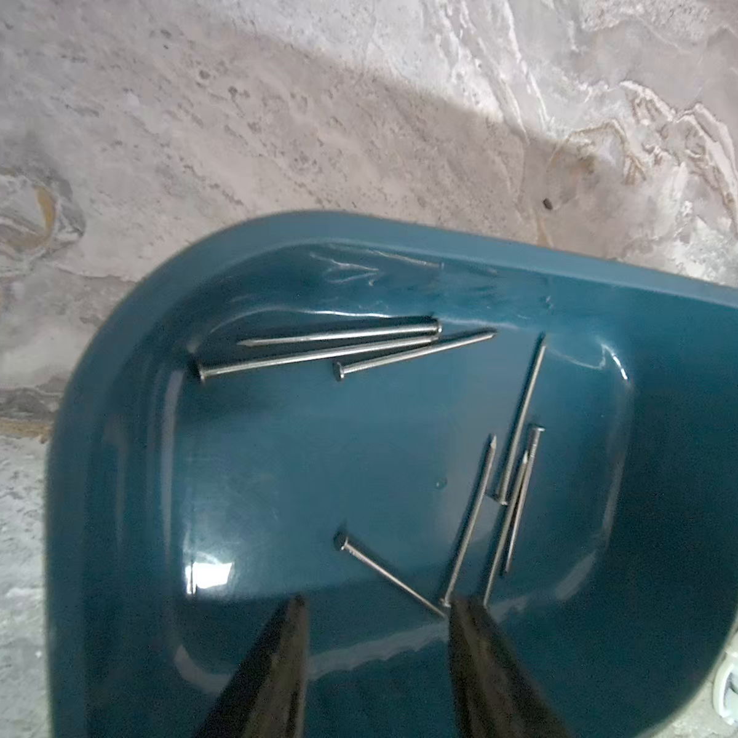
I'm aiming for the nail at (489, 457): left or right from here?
Right
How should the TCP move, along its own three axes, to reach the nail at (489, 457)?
48 mm to the right, 25 mm down and 85 mm forward
